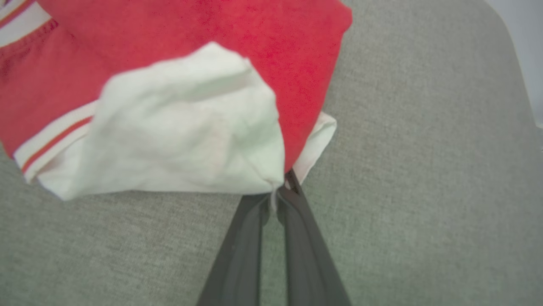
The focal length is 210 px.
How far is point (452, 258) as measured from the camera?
12.4 centimetres

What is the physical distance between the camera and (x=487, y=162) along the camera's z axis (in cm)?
15.0

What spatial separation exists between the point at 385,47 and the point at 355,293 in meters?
0.17

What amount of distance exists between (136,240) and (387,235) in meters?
0.14

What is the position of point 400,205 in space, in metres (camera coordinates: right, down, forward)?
(0.080, 0.034, 0.126)

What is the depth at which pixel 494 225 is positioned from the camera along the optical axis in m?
0.14

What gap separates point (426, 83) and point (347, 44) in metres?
0.07

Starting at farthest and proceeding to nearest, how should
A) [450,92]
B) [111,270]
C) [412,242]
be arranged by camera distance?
[450,92]
[412,242]
[111,270]

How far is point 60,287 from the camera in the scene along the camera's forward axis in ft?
0.30

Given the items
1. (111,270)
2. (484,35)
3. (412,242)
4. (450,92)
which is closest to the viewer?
(111,270)

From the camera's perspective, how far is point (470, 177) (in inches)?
5.58

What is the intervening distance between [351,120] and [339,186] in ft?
0.15

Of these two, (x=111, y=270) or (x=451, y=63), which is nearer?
(x=111, y=270)

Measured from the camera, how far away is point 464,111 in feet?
0.53

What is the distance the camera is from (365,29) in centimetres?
16.5

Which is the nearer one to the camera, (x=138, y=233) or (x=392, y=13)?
(x=138, y=233)

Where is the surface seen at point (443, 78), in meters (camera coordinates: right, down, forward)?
(0.144, -0.060, 0.167)

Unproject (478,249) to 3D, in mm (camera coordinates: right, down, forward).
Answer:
(137, 65, 128)

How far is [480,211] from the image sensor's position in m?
0.14

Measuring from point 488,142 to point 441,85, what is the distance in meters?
0.06

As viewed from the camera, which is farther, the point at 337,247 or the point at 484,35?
the point at 484,35

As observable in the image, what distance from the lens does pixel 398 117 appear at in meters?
0.14
